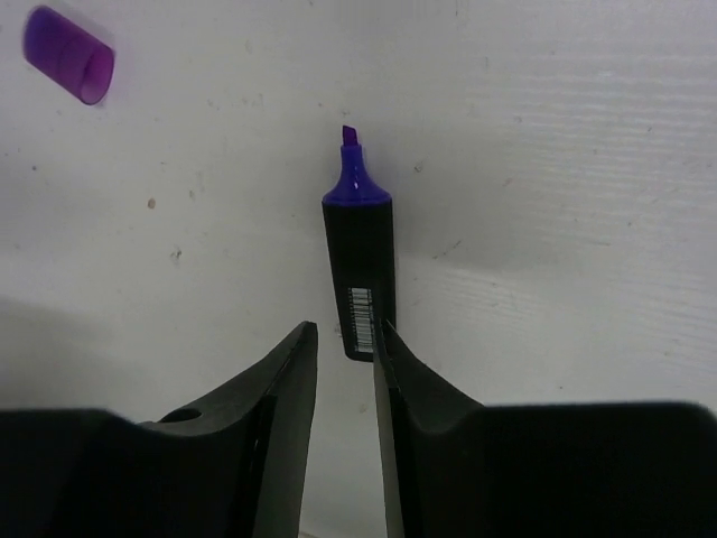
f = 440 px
[request] I'd like the distance from the camera to the surface at (312, 251). Report lengths in m. Number only.
[reply] 0.197
[request] How far does the camera sit from the surface at (168, 389) in m? Number only.
[reply] 0.263
[request] Is the camera closer to the surface at (48, 30) than to the surface at (278, 452)? (Y/N)
[reply] N
[request] Which has the larger depth value, the surface at (39, 232) or the surface at (174, 39)?
[reply] surface at (39, 232)
[request] what depth is the surface at (419, 111) at
Report lengths in m. Number only.
[reply] 0.160
[request] how far is the surface at (312, 251) from the surface at (278, 452) in real life
Report lengths in m. Number only.
[reply] 0.118
